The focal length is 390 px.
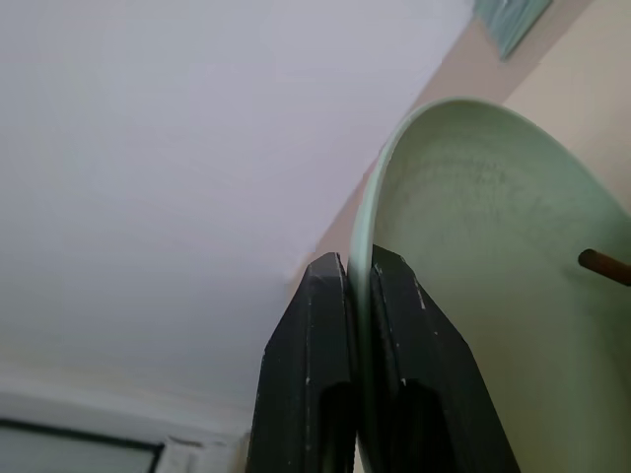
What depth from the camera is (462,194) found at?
0.148 meters

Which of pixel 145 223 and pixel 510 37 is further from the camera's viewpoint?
pixel 145 223

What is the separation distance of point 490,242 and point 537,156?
0.048 metres

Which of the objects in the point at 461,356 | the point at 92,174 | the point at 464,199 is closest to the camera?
the point at 461,356

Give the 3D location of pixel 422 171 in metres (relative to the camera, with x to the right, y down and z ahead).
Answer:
(0.038, -0.022, 0.132)

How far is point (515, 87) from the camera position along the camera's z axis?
387mm

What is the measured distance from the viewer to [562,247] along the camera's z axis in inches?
6.92

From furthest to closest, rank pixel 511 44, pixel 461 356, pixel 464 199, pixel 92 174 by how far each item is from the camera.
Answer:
pixel 92 174, pixel 511 44, pixel 464 199, pixel 461 356

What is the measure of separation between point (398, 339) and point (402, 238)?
0.208ft

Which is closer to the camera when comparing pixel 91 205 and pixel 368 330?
pixel 368 330

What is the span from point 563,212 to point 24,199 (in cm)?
97.5

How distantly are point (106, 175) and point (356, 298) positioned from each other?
838 millimetres

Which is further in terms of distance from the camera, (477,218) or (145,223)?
(145,223)

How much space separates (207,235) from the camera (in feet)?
3.008

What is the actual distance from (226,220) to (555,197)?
76.4cm

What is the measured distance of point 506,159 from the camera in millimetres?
161

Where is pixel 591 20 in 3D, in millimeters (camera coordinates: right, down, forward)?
(234, -181, 321)

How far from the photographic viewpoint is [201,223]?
88.7 cm

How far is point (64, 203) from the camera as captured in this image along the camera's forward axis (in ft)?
2.753

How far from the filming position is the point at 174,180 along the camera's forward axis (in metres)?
0.797

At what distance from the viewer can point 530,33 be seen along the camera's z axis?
394 mm

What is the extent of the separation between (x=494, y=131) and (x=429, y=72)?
0.527 metres

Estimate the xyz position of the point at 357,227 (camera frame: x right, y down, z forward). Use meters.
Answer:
(0.011, -0.002, 0.085)
